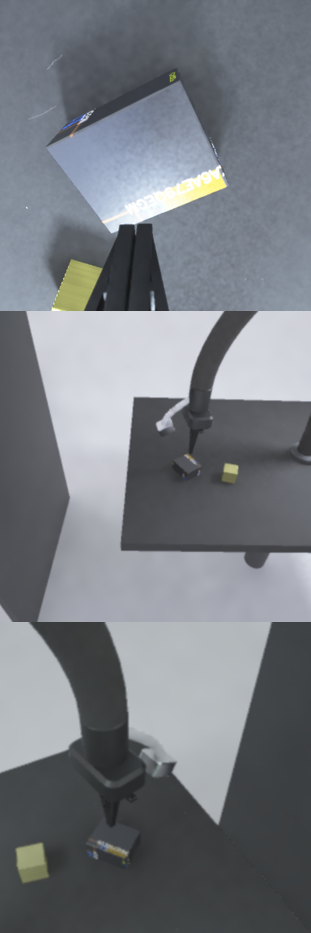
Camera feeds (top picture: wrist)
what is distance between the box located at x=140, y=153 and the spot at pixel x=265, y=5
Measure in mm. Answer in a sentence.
The distance from the box located at x=140, y=153 to the spot at pixel x=265, y=5 is 85 mm.
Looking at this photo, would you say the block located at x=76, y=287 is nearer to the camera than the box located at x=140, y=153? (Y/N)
N
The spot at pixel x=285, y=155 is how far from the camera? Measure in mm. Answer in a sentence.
The camera sees the spot at pixel x=285, y=155 at a depth of 154 mm.
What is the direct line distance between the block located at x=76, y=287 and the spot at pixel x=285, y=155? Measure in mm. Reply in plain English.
Straight-line distance, the block located at x=76, y=287 to the spot at pixel x=285, y=155: 150 mm.
